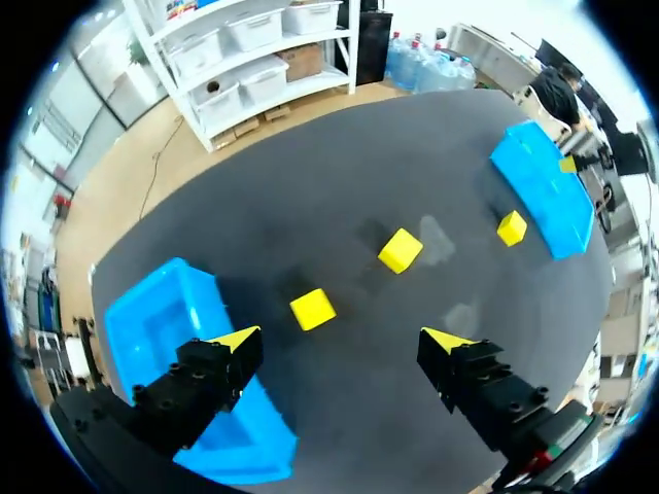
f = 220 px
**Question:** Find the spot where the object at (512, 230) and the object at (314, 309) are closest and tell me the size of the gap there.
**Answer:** 23.9 cm.

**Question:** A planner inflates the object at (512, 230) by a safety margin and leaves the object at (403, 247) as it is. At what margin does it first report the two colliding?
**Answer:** 13.5 cm.

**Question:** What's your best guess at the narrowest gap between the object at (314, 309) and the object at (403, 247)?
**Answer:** 6.9 cm.

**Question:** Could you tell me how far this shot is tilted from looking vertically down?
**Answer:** 17°.

